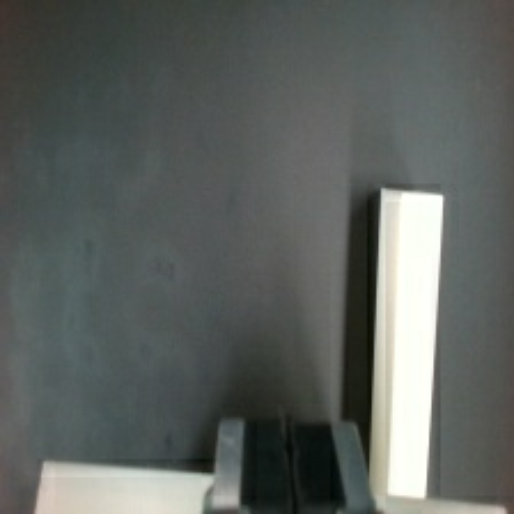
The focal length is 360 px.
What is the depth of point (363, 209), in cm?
21.1
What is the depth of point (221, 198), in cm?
20.8
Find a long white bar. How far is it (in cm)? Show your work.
Pixel: (409, 345)
Endpoints: (375, 342), (435, 344)
Size in pixels = sqrt((435 - 375)**2 + (344 - 342)**2) = 60 px
Actual size ~ 3.2 cm
Distance = focal length * actual size / size in pixels = 360 * 3.2 / 60 = 19.2 cm
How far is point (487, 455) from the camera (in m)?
0.23
